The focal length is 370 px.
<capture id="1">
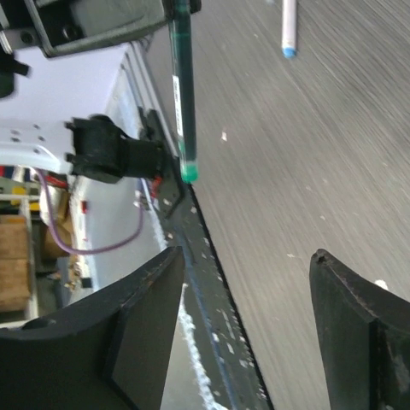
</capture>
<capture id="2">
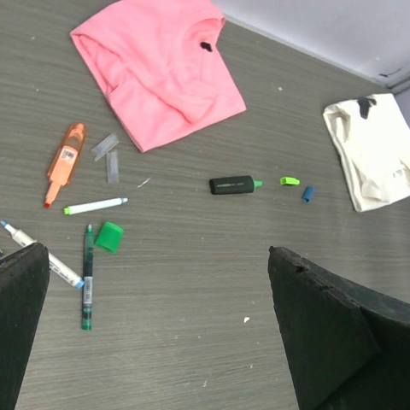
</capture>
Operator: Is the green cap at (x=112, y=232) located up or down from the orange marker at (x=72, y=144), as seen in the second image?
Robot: down
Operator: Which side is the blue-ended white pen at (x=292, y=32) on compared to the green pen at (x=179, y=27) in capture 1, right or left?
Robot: right
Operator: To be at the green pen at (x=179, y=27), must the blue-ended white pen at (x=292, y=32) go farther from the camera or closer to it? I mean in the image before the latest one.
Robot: closer
